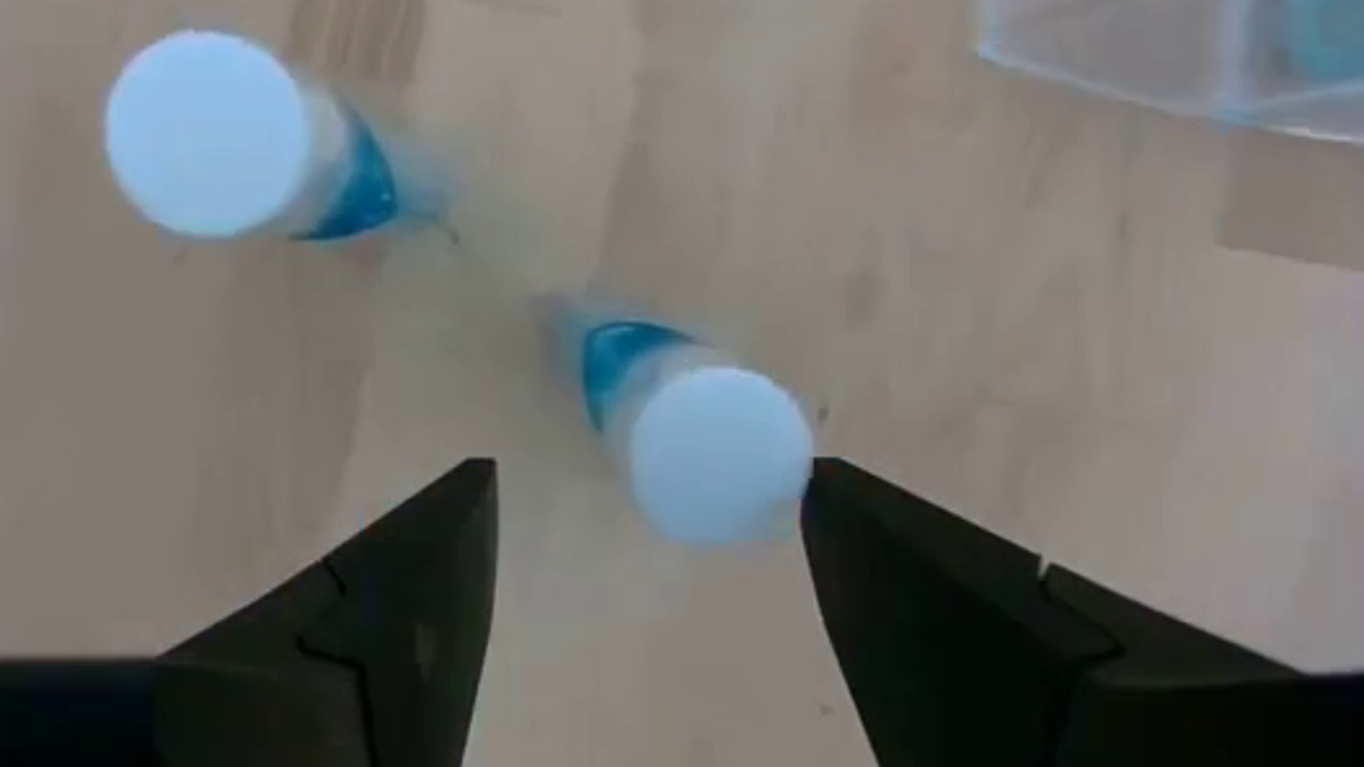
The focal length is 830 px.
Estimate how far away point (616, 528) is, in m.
0.20
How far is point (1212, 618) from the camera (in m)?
0.21
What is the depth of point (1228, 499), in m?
0.20
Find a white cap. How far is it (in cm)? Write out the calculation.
Location: (207, 107)
Edges: (107, 134), (311, 134)
Apparent size = 311 − 107 = 204 px
Physical size ≈ 2.2 cm
Distance = focal length × physical size ÷ apparent size = 830 × 2.2 ÷ 204 = 9.0 cm
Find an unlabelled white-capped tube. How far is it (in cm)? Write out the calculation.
Location: (246, 153)
Edges: (275, 58), (275, 231)
Apparent size = 231 − 58 = 173 px
Physical size ≈ 1.9 cm
Distance = focal length × physical size ÷ apparent size = 830 × 1.9 ÷ 173 = 9.1 cm
